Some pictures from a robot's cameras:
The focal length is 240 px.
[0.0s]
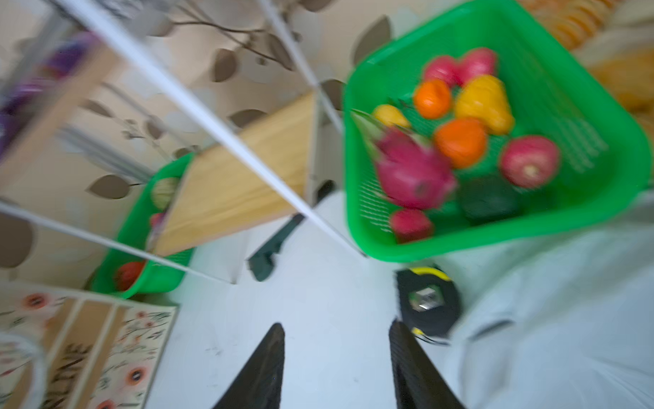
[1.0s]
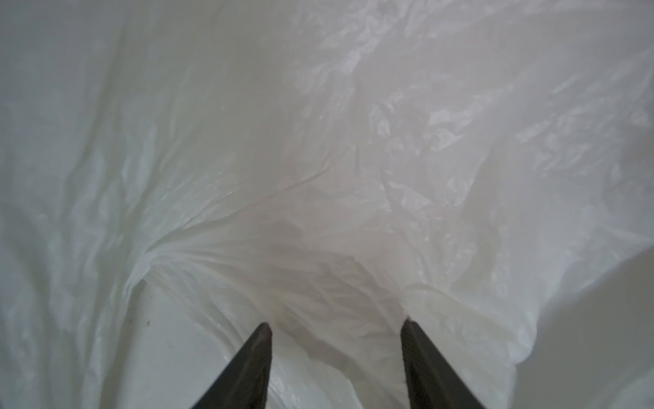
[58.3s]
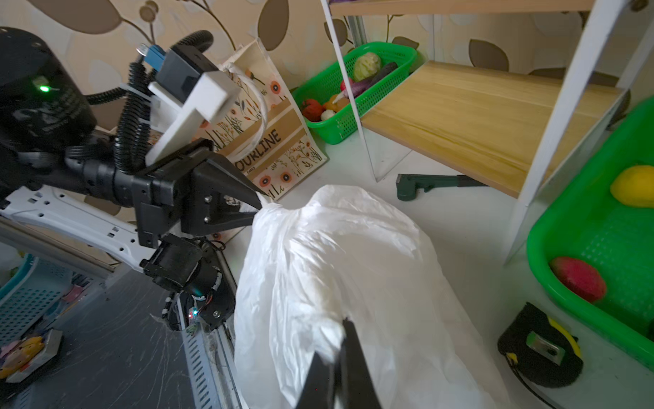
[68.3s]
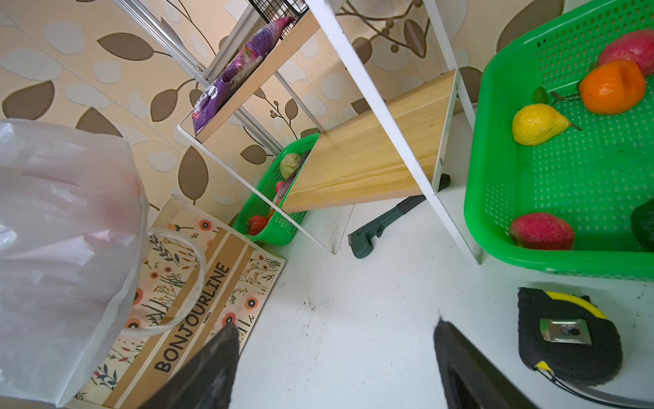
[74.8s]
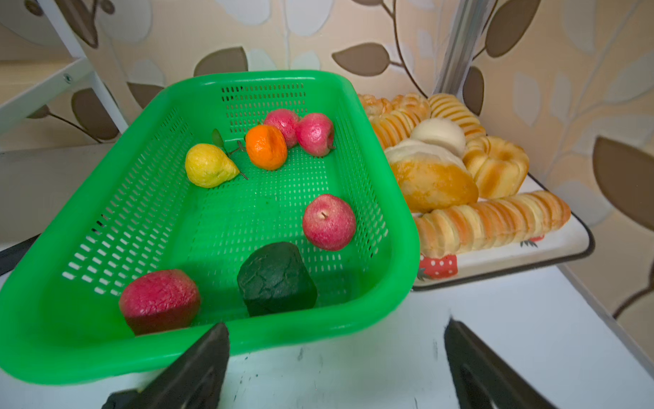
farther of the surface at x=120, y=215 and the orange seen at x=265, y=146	The orange seen at x=265, y=146
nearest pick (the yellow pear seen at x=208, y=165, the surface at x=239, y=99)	The yellow pear seen at x=208, y=165
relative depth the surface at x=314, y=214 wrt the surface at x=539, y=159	-84 mm
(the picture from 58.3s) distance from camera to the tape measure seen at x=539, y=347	269 mm
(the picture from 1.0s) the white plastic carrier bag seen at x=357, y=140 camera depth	116 mm
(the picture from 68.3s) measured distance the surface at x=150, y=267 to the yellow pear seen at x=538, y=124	713 mm
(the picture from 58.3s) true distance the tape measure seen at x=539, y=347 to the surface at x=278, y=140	578 mm
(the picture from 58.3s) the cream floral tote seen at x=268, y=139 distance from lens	585 mm
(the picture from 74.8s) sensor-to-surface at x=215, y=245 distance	281 mm
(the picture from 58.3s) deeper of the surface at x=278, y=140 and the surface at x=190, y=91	The surface at x=278, y=140
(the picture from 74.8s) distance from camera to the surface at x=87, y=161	398 mm
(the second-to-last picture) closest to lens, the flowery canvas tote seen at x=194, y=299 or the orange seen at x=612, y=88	The orange
